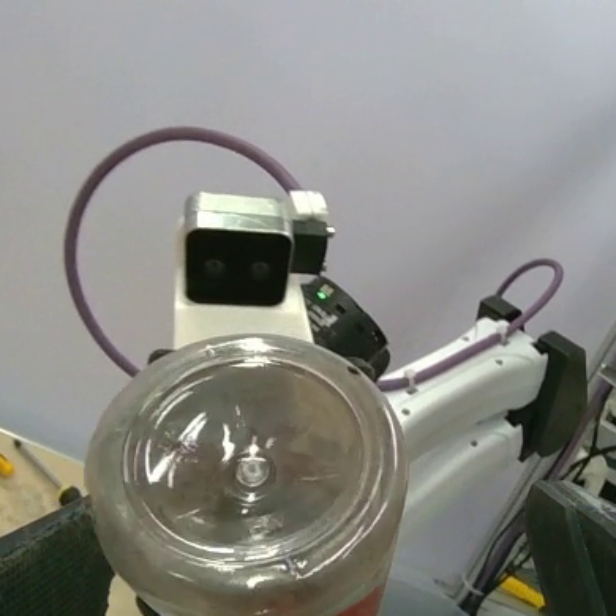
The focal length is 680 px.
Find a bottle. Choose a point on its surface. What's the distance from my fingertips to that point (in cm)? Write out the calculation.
Where the fingertips would meet: pixel (335, 496), depth: about 14.8 cm
Bottle: pixel (247, 465), depth: about 11.1 cm
Forward = object depth - fingertip depth = 11.1 - 14.8 = -3.7 cm
Right of the fingertips: about -1.2 cm
Down from the fingertips: about -1.1 cm
Distance = sqrt(forward^2 + right^2 + down^2) = sqrt((-3.7)^2 + (-1.2)^2 + (-1.1)^2) = 4.0 cm
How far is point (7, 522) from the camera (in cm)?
60.4
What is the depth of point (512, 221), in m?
0.71
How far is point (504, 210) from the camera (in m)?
0.71
